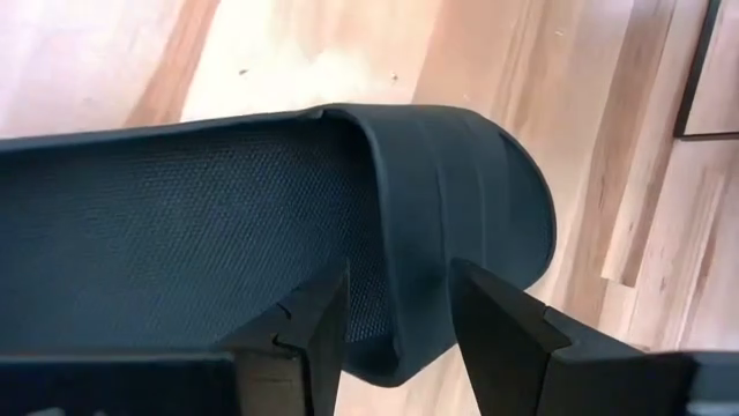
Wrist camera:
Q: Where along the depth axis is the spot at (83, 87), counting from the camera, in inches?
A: Roughly 4.7 inches.
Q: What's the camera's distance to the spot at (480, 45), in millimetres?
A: Roughly 188 millimetres.
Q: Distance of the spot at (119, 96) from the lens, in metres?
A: Roughly 0.124 metres.
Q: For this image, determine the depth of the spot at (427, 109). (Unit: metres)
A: Roughly 0.158 metres.
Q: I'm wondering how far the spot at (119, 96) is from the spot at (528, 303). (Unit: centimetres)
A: Roughly 13.8 centimetres.
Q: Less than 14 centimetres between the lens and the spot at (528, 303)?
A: Yes.
